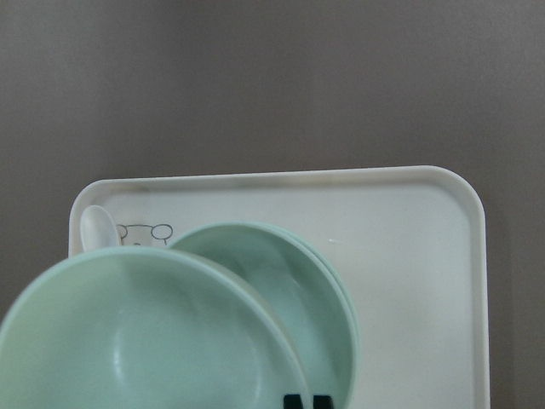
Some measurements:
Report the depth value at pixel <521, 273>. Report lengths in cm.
Approximately 23.6cm.

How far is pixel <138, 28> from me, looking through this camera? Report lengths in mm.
I'd say 324mm.

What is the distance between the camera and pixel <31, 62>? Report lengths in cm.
35.6cm.

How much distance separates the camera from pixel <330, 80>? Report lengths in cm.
The depth is 27.5cm.

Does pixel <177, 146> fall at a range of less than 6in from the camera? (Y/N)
N.

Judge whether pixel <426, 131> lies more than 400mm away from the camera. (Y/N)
N.

